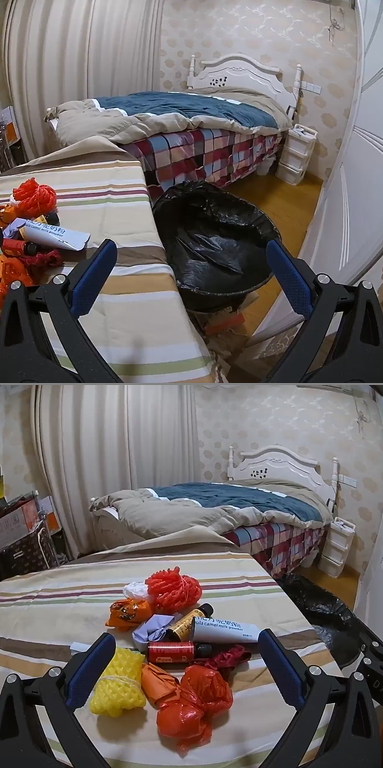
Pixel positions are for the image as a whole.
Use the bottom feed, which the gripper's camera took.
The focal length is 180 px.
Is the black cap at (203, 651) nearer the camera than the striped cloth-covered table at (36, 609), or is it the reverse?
The black cap.
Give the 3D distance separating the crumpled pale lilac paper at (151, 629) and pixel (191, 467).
approx 2.543 m
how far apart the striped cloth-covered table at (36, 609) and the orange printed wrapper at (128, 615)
They're about 0.223 m apart.
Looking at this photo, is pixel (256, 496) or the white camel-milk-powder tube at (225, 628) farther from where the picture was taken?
It's pixel (256, 496).
